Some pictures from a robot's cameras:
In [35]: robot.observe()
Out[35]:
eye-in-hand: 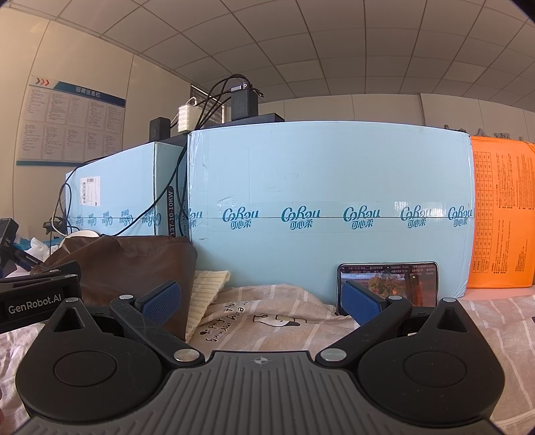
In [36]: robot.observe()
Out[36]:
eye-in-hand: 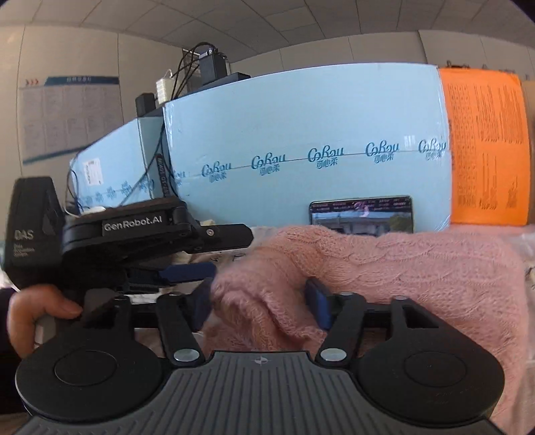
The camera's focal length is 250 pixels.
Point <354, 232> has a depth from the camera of 0.35 metres.
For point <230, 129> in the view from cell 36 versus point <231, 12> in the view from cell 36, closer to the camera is point <230, 129> in the view from cell 36.
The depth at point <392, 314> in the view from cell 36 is 0.07 metres.
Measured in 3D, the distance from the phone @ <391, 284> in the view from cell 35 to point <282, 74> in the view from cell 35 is 3.54 metres.
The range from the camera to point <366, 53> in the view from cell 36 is 2.98 metres.
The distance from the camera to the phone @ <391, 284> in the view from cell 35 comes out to 0.31 metres.
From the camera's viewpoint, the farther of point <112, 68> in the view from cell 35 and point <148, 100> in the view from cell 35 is point <148, 100> in the view from cell 35.
